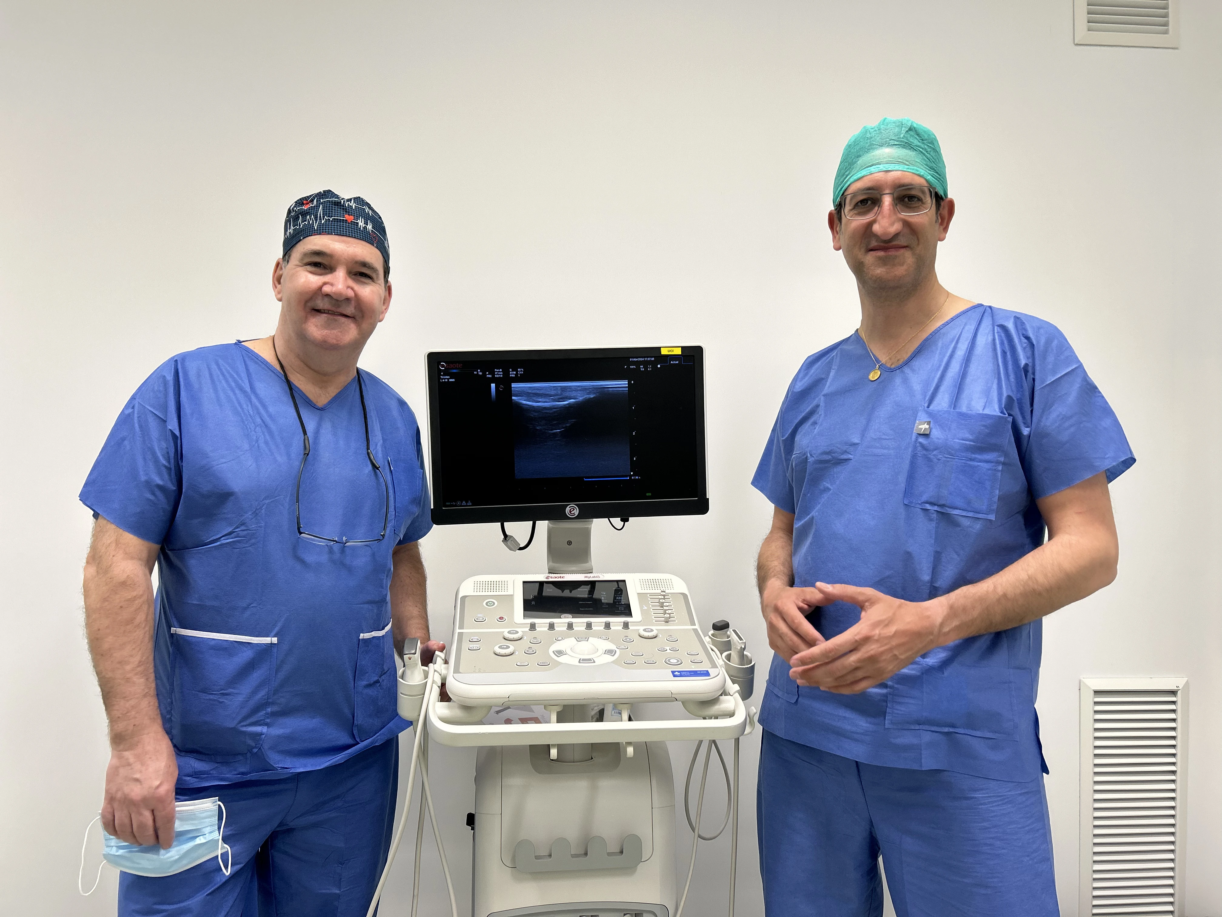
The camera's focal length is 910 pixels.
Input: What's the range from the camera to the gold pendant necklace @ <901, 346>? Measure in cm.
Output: 148.7
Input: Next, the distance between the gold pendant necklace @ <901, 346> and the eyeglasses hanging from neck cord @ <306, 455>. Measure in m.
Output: 0.985
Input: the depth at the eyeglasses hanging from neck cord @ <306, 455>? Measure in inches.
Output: 57.7
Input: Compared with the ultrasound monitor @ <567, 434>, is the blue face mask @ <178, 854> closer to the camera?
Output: Yes
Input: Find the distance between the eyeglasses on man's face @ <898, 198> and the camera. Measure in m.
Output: 1.450
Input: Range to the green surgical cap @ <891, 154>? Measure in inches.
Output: 56.8
